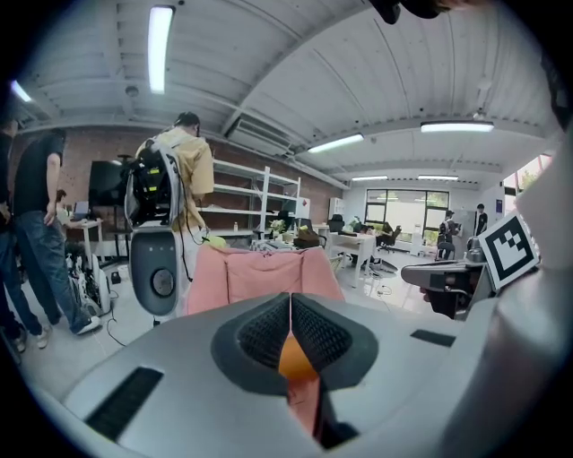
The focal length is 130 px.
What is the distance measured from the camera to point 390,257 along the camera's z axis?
11.813 feet

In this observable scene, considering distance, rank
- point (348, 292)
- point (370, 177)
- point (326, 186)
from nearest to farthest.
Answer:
point (348, 292) < point (370, 177) < point (326, 186)

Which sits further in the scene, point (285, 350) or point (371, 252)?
point (371, 252)

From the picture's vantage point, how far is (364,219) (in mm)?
5241

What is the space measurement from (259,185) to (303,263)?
2853 millimetres

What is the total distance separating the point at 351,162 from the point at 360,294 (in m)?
3.865

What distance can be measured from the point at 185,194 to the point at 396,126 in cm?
299.8

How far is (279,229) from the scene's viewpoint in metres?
1.627

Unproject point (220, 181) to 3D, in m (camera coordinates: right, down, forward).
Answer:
(-1.385, -0.986, 2.578)

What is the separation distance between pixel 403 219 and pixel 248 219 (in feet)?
18.834

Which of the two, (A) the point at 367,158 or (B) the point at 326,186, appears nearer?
(A) the point at 367,158

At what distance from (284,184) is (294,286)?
10.667ft

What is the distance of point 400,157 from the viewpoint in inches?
107.88

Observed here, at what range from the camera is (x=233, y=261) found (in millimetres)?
576

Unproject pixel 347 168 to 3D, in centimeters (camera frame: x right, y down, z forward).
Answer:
(207.5, -204.8, 415.1)

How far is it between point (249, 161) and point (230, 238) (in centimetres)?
185.7

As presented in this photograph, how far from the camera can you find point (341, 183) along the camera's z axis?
5.016 m

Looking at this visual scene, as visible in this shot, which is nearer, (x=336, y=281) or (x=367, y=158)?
(x=336, y=281)

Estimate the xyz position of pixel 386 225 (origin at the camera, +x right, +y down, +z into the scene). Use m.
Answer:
(3.806, -0.121, 4.447)

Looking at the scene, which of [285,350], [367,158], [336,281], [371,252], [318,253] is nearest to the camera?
[285,350]

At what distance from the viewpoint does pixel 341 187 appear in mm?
5398

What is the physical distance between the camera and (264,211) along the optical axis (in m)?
2.743

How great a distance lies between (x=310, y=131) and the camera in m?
2.481
